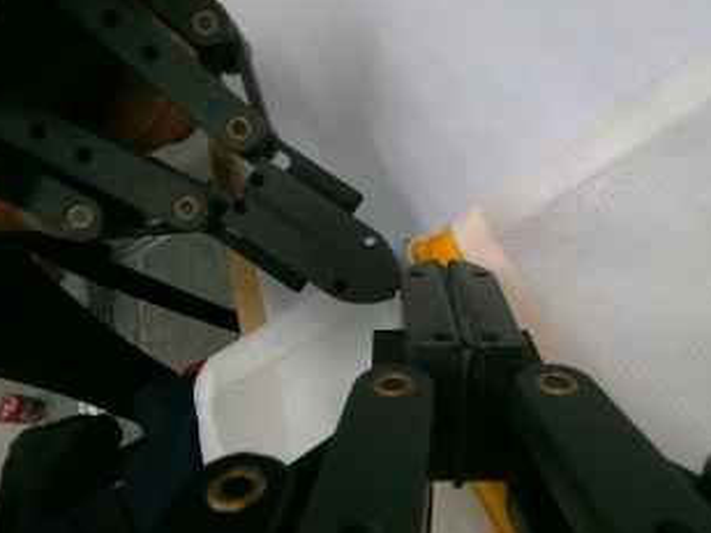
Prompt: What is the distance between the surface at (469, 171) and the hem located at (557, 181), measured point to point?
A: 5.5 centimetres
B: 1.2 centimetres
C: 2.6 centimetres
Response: C

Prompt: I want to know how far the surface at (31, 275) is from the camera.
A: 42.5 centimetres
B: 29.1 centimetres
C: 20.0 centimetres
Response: B

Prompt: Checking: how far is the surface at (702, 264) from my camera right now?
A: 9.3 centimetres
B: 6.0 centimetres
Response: A

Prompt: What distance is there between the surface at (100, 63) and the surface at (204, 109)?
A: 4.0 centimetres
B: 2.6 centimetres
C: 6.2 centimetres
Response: B

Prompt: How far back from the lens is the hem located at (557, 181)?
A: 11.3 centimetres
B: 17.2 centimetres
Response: A

